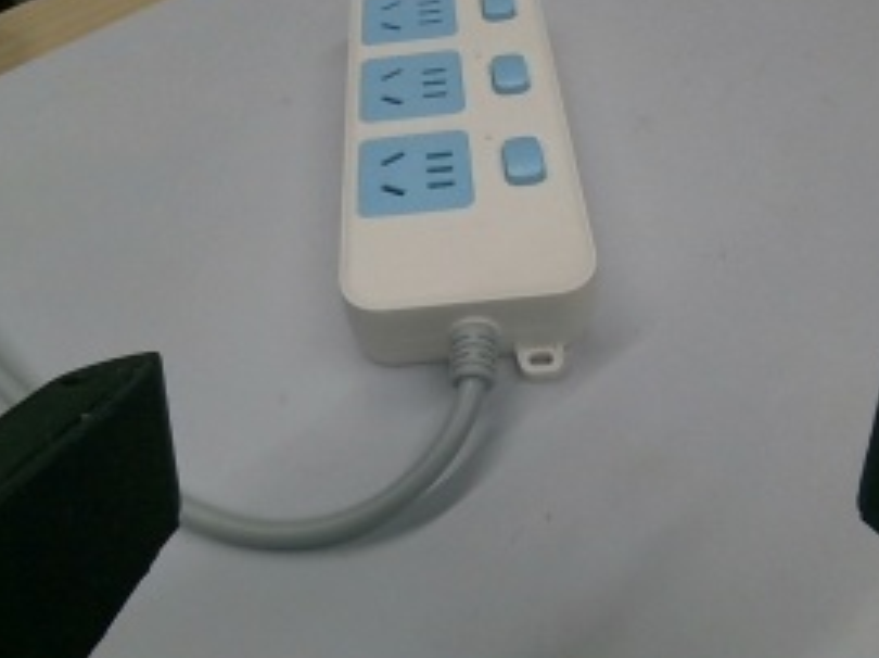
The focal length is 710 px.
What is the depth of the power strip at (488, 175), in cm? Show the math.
True size: about 7.0 cm
Opposite edges: (347, 169), (578, 179)
Apparent size = sqrt((578 - 347)^2 + (179 - 169)^2) = 231 px
Distance from the camera = focal length * true size / apparent size = 710 * 7.0 / 231 = 21.5 cm
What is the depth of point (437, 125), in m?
0.22
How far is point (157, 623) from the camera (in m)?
0.18
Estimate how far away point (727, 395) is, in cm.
19.6
